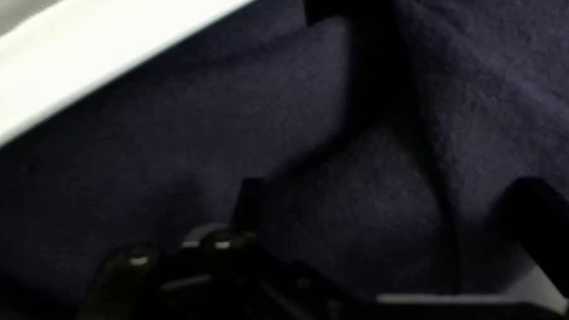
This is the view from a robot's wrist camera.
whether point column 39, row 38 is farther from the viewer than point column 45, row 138 No
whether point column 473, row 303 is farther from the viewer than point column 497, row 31 No
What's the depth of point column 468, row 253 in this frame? Roughly 158mm from the viewpoint.
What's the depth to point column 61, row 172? About 159mm.
